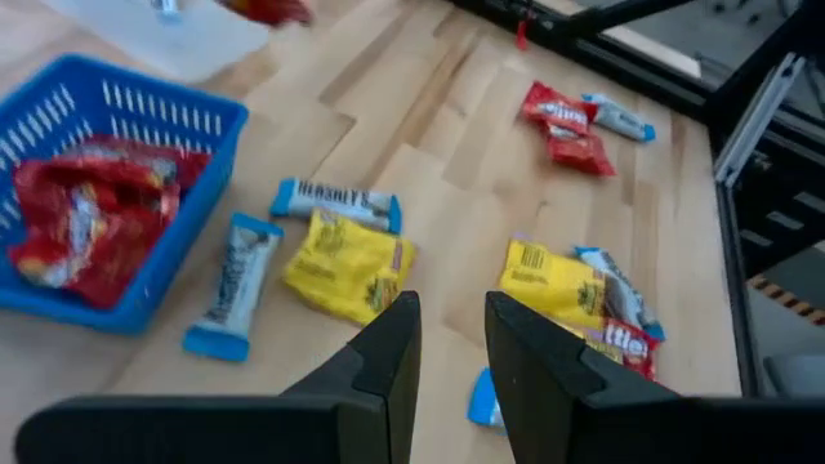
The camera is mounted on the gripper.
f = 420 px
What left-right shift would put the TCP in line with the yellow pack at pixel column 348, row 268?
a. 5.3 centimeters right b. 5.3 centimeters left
b
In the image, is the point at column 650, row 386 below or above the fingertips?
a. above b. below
b
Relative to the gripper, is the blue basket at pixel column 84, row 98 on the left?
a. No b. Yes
b
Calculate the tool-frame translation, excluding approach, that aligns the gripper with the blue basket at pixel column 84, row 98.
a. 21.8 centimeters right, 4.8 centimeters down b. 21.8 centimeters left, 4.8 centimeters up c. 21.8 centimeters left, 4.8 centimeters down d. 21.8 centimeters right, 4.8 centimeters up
b
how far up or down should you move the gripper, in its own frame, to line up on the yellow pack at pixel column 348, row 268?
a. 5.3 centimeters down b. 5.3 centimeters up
a
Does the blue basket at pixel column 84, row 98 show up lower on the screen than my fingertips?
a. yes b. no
b
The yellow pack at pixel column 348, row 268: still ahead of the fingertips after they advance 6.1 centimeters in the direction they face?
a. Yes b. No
a
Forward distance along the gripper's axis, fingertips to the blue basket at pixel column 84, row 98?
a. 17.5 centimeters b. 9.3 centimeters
a
